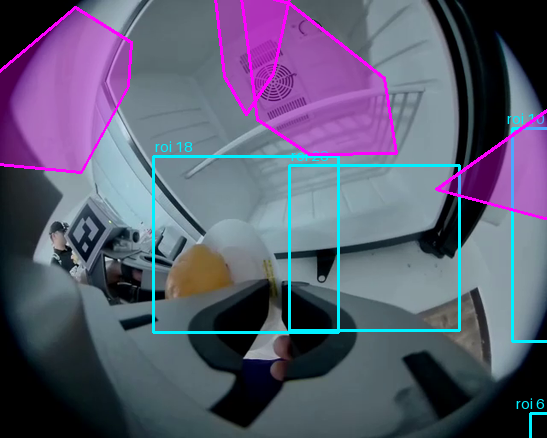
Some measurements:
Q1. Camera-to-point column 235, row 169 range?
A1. 12.2 inches

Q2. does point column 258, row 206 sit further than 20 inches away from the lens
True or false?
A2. false

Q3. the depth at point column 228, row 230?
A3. 5.6 inches

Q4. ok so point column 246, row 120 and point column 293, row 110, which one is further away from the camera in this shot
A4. point column 246, row 120

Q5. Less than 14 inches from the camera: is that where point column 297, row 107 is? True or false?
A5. true

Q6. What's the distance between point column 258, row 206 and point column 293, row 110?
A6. 10.3 inches

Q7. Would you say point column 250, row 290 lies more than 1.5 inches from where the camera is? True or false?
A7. true

